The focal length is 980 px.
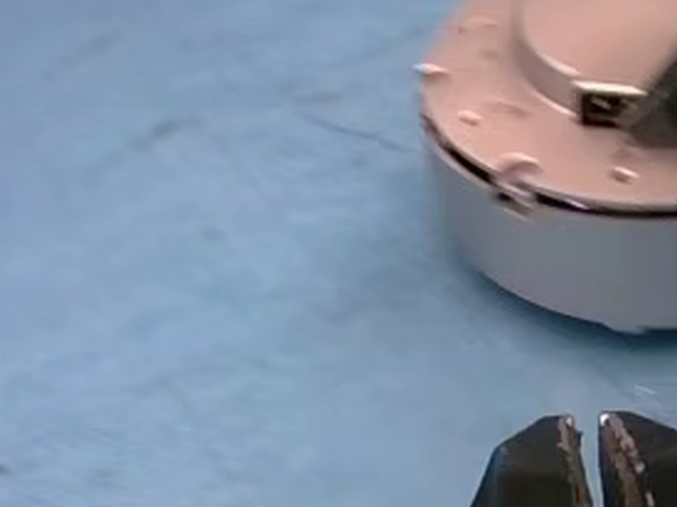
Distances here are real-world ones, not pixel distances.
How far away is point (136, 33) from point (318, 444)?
176 mm

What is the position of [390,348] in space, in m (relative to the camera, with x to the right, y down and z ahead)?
(0.010, 0.018, 0.188)

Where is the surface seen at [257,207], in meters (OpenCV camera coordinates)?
(-0.018, -0.010, 0.229)

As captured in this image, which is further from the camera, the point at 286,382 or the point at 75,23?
the point at 75,23

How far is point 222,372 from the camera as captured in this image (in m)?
0.194

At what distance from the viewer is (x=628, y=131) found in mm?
151

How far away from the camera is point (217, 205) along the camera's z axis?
234mm

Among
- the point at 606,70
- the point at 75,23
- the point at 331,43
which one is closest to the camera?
the point at 606,70

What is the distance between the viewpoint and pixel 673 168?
14.8 centimetres

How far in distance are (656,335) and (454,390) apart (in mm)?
39

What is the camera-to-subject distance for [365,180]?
0.226 m

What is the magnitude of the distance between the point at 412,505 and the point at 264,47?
0.528 ft

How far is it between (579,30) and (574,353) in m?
0.058

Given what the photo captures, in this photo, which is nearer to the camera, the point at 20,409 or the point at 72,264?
the point at 20,409

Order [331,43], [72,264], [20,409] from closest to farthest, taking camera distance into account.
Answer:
[20,409] < [72,264] < [331,43]

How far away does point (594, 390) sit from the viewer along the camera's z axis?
0.554 ft

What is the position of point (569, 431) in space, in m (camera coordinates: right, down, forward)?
(0.021, 0.017, 0.088)

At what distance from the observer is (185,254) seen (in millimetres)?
224

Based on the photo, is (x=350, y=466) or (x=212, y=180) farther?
(x=212, y=180)

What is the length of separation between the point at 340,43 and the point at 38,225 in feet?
0.306

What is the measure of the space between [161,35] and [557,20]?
0.541 feet

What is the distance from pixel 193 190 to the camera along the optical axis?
0.789 ft

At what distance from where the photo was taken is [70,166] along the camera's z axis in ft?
0.861
